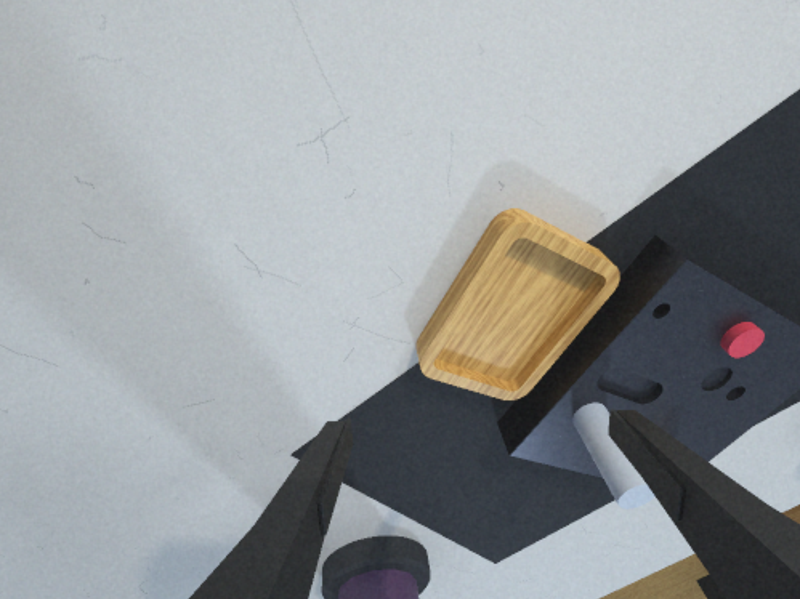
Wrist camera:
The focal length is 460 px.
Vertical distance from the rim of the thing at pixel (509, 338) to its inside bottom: 9 mm
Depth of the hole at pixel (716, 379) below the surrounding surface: 3 mm
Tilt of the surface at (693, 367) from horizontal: 0°
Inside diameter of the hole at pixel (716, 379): 19 mm
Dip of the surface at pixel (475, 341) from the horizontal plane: 0°
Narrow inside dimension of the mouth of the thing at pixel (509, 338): 58 mm
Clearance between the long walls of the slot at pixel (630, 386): 17 mm
